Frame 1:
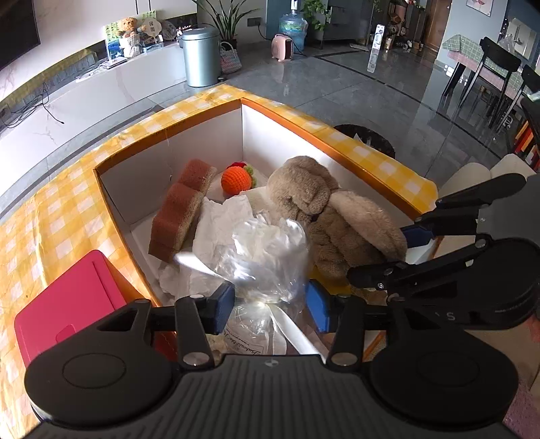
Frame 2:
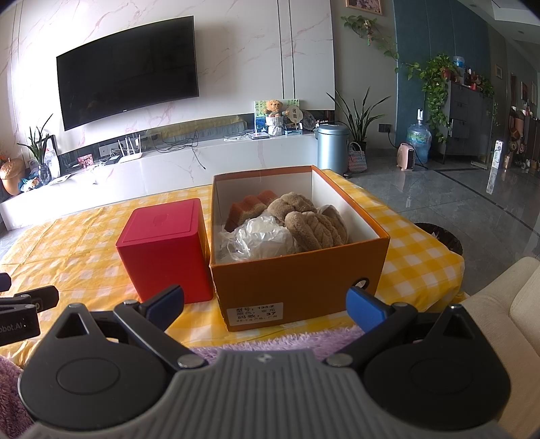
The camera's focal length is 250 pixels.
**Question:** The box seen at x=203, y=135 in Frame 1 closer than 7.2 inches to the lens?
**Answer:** no

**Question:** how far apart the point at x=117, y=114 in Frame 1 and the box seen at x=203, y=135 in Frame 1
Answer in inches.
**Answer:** 56.1 inches

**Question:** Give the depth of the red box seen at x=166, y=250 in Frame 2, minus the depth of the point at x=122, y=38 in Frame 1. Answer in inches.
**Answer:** -29.8 inches

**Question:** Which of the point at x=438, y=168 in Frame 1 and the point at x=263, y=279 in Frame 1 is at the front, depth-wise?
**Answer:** the point at x=263, y=279 in Frame 1

